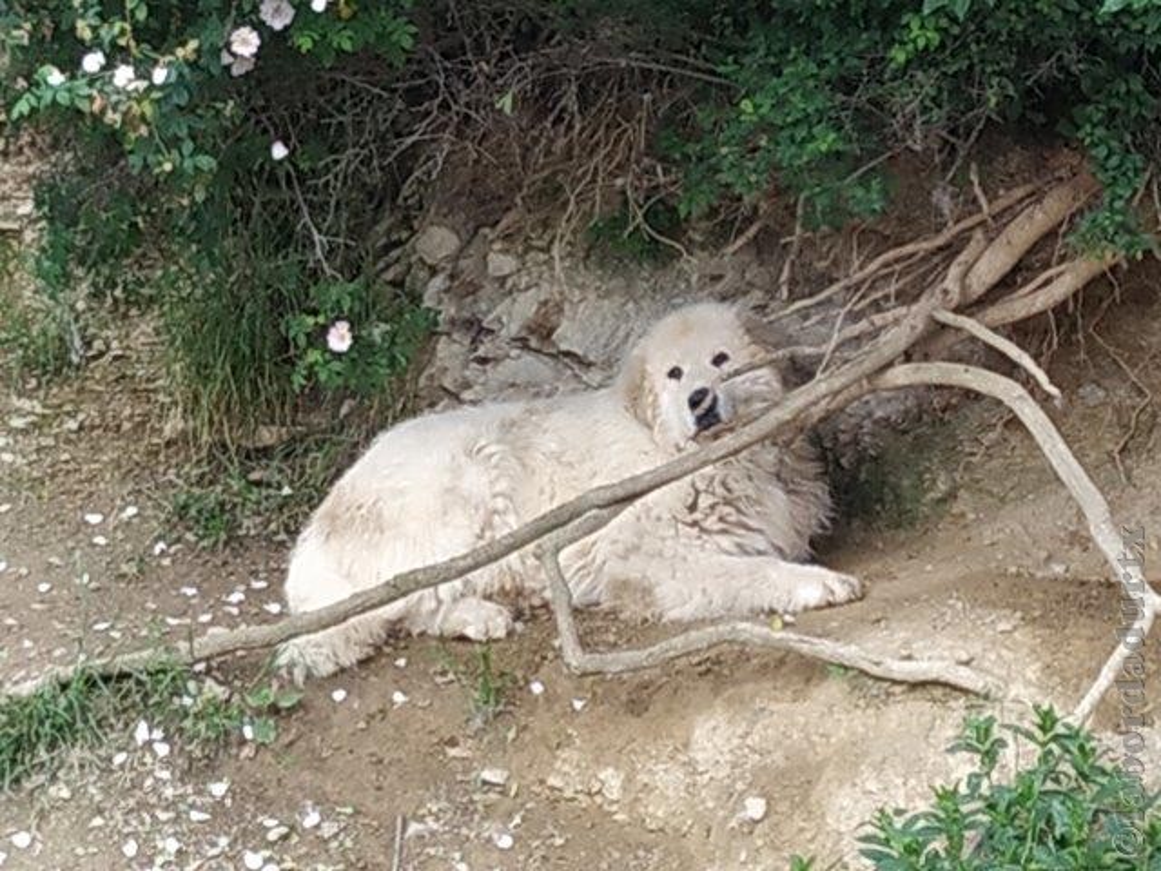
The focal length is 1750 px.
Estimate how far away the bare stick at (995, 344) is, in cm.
503.1
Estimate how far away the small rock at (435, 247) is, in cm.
671.5
